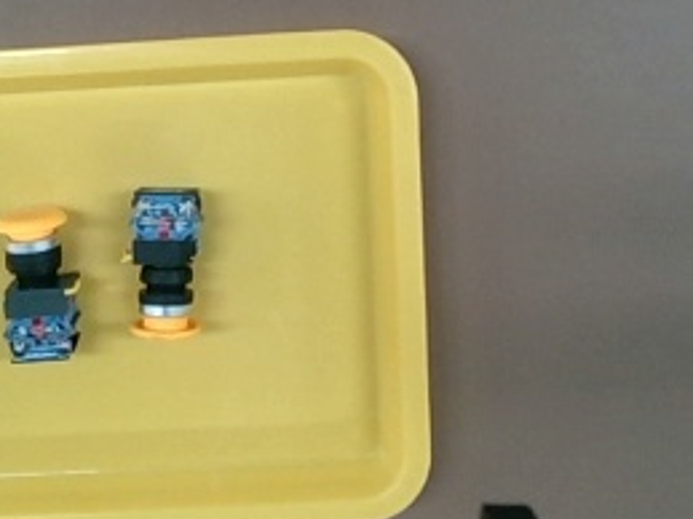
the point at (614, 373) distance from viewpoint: 59.7 cm.
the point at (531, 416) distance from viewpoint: 59.9 cm.
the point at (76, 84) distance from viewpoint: 53.9 cm.
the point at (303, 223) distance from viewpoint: 56.7 cm.
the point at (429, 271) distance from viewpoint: 57.7 cm.
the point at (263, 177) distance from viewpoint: 55.9 cm.
